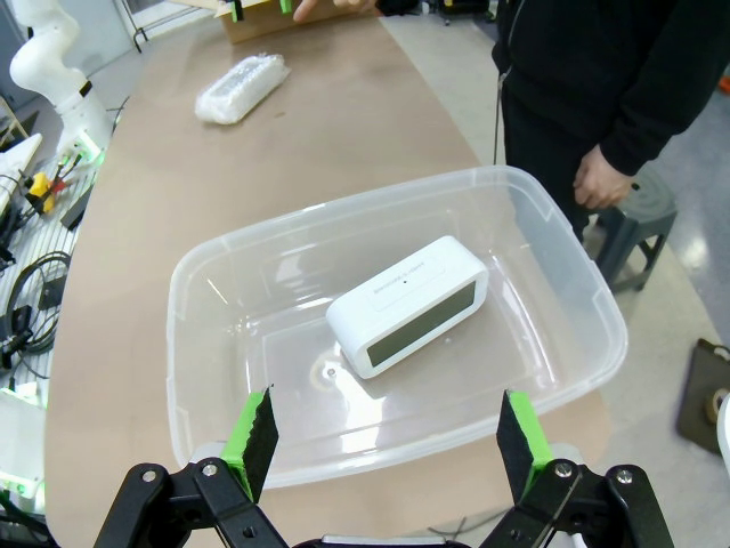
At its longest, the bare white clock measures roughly 5.2 inches.
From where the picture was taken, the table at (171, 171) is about 22.7 inches away.
